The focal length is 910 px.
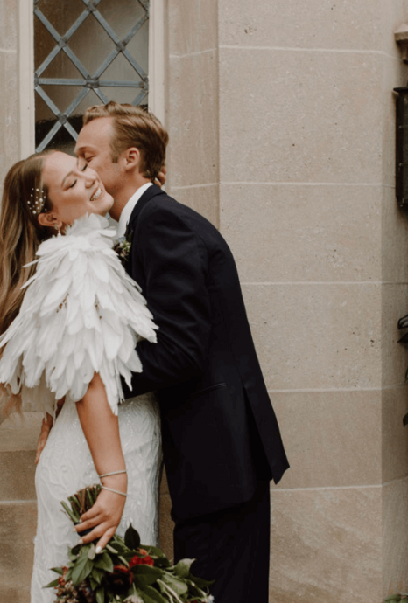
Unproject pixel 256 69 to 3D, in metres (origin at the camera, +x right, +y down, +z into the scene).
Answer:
(0.20, -0.91, 3.62)

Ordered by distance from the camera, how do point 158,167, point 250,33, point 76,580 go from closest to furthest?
point 76,580 → point 158,167 → point 250,33

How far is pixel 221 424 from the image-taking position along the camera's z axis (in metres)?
2.84

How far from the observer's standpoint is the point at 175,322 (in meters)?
2.73

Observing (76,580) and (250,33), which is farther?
(250,33)

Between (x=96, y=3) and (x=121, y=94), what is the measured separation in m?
0.39

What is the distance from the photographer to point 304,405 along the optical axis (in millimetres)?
3654

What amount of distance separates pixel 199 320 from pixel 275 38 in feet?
4.73

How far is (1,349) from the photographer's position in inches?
123

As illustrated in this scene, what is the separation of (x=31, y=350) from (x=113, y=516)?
1.82 ft

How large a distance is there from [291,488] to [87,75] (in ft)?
6.30

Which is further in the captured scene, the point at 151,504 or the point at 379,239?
the point at 379,239

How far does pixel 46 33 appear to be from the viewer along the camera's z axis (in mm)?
3833

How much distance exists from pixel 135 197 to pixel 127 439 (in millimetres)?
785

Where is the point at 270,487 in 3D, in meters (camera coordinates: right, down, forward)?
(0.27, 0.76, 3.67)

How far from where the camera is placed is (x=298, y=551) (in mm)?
3632

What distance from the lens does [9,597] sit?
11.1 feet

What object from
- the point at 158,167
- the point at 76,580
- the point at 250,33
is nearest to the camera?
the point at 76,580

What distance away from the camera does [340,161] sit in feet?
12.1

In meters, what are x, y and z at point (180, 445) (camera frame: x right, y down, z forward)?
(-0.07, 0.46, 2.87)

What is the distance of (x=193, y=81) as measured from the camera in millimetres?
3758

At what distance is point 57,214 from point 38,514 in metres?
1.00

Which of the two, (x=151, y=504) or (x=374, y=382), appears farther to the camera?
(x=374, y=382)
